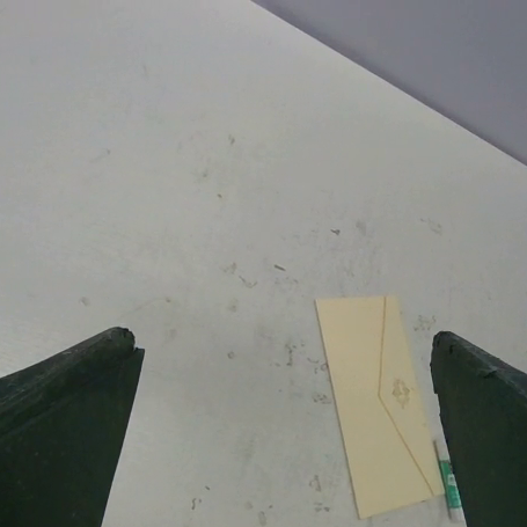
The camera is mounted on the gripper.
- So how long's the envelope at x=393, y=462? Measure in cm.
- 21.8 cm
